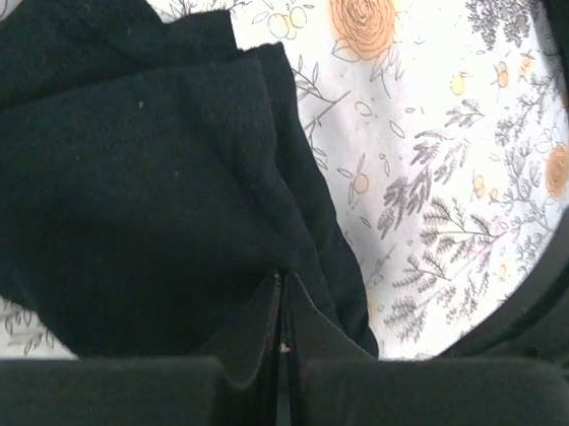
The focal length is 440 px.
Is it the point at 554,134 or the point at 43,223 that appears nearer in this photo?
the point at 43,223

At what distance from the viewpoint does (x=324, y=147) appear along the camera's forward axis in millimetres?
187

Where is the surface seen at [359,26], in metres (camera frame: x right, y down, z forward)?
(0.033, -0.081, 0.191)

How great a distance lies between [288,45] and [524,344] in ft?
0.458

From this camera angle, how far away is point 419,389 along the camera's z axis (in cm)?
3.3

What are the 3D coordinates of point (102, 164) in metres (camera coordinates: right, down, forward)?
(-0.052, -0.014, 0.125)

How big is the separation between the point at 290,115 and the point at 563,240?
10.7 cm

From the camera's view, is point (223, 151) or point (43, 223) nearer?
point (43, 223)

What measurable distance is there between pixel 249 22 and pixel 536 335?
0.487 ft

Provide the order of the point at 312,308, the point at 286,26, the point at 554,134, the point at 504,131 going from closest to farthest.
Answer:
the point at 312,308, the point at 286,26, the point at 504,131, the point at 554,134

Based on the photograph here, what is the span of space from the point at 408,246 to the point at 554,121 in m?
0.174

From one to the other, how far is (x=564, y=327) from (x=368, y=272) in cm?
9.1

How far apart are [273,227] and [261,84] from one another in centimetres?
4.9

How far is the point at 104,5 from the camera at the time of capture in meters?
0.128

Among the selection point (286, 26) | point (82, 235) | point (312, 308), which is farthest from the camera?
point (286, 26)

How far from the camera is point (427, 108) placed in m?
0.224

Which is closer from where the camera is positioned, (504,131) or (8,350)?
(8,350)

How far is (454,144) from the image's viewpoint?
0.793 ft

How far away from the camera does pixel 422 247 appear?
0.234 meters

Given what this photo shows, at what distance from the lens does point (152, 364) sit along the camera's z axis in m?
0.035

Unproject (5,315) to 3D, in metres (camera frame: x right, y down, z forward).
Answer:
(-0.080, 0.029, 0.124)

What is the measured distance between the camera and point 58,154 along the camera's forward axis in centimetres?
12.0

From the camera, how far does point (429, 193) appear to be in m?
0.232
